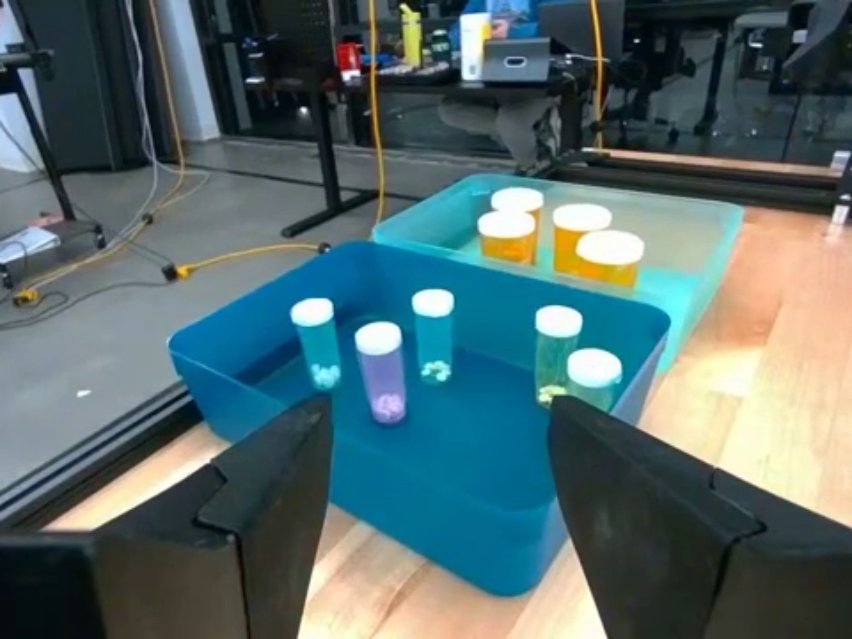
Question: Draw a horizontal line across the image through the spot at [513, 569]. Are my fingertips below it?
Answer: No.

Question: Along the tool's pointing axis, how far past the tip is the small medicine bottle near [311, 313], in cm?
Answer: 26.5 centimetres ahead.

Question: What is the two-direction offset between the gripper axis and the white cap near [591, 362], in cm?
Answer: To line the gripper up with the white cap near [591, 362] in its own frame, it should move 9.5 centimetres to the right and 6.7 centimetres down.

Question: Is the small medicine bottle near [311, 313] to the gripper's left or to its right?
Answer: left

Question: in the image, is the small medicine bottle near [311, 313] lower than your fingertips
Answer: No.

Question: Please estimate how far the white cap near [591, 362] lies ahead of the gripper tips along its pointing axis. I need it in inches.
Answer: Around 7.2 inches forward.

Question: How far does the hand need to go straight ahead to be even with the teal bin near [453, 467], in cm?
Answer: I'd say 19.1 centimetres.

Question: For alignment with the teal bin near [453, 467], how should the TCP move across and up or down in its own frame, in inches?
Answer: The alignment correction needed for the teal bin near [453, 467] in the end effector's frame is 1.0 inches to the right and 5.4 inches down.

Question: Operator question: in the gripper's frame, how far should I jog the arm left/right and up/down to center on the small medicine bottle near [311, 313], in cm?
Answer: Go 6.4 centimetres to the left and 6.7 centimetres down.

